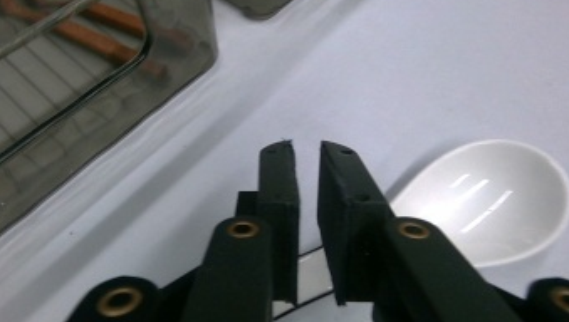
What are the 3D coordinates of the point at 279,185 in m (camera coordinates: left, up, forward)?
(0.001, -0.005, 0.082)

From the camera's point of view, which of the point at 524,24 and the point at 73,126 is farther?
the point at 524,24

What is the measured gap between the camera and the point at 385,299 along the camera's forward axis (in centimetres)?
6.9

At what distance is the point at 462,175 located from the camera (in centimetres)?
14.4

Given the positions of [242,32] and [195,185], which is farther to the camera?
[242,32]

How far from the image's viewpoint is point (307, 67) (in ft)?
0.57

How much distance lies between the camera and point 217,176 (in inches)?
5.72

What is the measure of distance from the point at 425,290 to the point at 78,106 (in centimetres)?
11.6

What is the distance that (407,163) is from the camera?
15.3cm

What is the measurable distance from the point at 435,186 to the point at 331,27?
9.5 cm

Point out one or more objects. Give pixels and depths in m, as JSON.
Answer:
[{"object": "glossy white ceramic-looking spoon", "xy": [487, 200], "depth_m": 0.142}]

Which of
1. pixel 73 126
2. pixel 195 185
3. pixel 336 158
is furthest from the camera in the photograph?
pixel 195 185

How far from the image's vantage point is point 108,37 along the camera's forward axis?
0.555 ft

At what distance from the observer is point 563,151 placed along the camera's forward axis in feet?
0.52

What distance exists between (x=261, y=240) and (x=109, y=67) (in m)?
0.14

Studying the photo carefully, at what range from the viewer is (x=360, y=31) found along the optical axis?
0.608 feet

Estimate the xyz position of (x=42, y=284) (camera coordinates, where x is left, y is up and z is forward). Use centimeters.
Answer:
(8.4, -4.3, 12.4)

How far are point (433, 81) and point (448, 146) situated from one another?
1.39 inches
